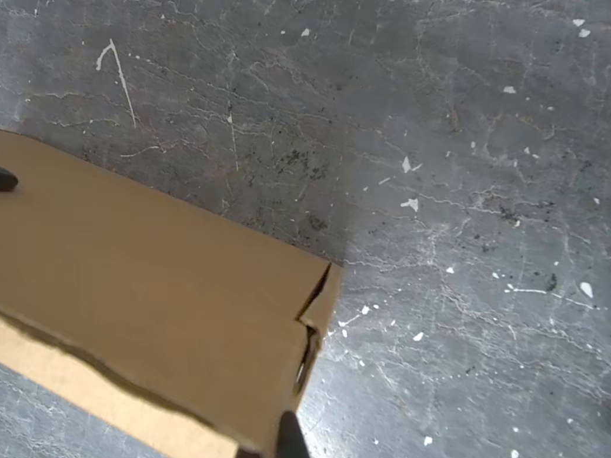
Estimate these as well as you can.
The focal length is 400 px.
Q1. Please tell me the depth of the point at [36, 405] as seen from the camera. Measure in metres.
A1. 0.307 metres

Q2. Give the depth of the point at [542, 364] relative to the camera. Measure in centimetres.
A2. 26.1 centimetres

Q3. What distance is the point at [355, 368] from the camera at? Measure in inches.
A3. 10.8 inches

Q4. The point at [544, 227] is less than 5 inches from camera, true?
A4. no

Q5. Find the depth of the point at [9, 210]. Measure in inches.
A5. 5.4 inches

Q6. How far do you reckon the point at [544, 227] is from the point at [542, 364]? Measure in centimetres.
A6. 7.8 centimetres

